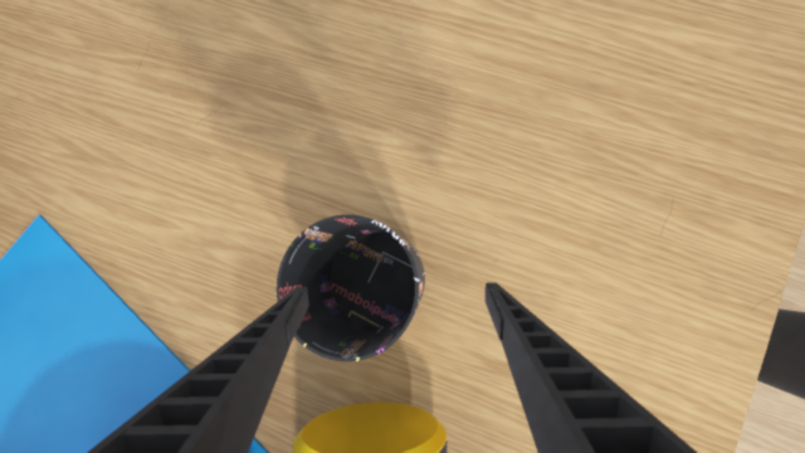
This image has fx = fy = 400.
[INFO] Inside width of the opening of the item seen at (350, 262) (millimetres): 57
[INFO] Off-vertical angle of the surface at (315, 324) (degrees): 1
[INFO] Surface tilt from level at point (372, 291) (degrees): 0
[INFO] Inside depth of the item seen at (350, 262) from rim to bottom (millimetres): 68
